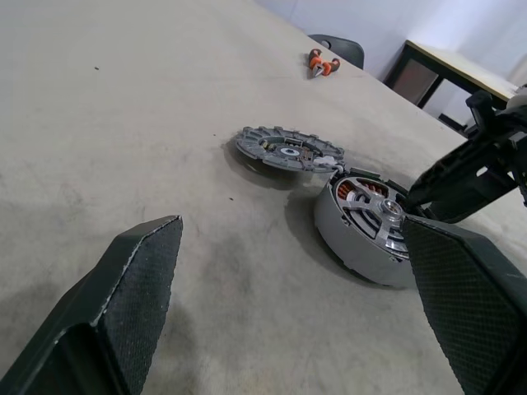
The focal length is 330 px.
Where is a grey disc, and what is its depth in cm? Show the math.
Position in the image: (288, 150)
Opposite edges: (235, 137), (343, 162)
Size in pixels = sqrt((343 - 235)^2 + (162 - 137)^2) = 111 px
Physical size: about 7.8 cm
Depth = focal length * physical size / size in pixels = 330 * 7.8 / 111 = 23.2 cm
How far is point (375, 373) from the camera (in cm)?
14.8
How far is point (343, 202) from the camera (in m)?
0.198
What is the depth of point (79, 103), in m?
0.210
